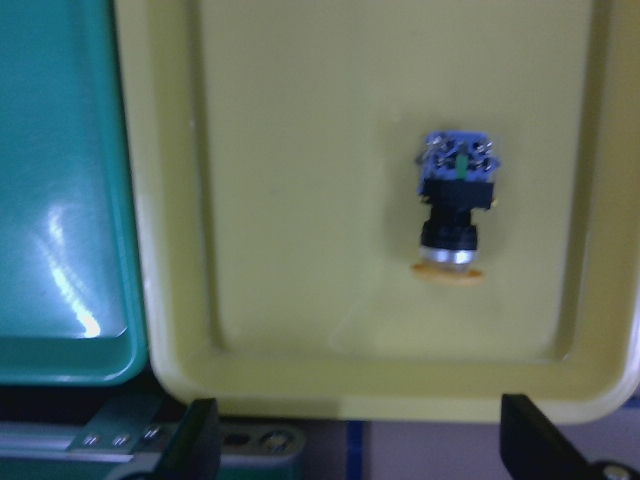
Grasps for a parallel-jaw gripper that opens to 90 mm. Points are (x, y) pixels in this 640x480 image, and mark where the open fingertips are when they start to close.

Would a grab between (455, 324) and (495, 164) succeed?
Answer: No

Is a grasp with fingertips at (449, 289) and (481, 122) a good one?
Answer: Yes

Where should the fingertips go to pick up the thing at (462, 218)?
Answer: [[394, 209], [502, 212]]

